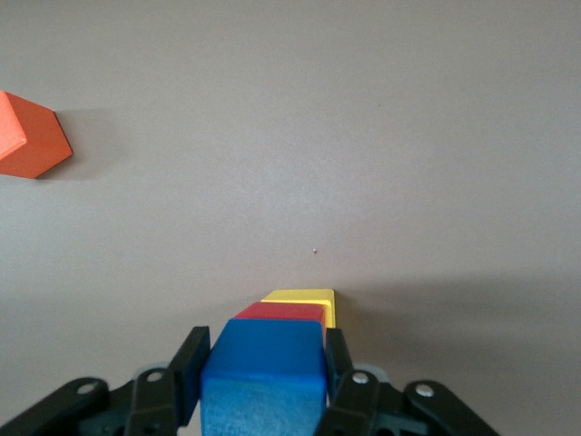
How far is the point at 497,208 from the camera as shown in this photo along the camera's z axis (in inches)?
10.58

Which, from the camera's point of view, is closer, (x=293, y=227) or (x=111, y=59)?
(x=293, y=227)

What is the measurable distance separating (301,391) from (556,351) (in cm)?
23.6

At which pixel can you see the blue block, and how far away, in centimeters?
(263, 367), 14.1 centimeters

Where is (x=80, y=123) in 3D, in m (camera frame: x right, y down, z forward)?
(-0.200, -0.091, 0.328)

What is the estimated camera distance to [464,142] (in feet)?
0.90

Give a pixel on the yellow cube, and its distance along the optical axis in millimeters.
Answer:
(300, 296), 256 millimeters

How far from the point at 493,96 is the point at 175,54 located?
0.887ft

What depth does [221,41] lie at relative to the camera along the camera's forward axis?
307mm

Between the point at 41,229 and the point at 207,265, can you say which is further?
the point at 41,229

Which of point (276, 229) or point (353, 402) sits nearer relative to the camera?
point (353, 402)

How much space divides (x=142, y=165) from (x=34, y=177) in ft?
0.36

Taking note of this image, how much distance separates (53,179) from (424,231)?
1.114ft

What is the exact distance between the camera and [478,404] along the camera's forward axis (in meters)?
0.27

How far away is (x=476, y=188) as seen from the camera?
10.69 inches

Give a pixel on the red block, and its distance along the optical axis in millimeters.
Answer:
(282,312), 207 millimeters

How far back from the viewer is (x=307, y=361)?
145 mm

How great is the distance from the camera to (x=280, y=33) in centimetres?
29.9

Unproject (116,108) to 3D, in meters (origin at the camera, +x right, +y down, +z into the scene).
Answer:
(-0.163, -0.102, 0.322)

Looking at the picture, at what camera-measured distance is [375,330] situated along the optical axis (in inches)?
11.05
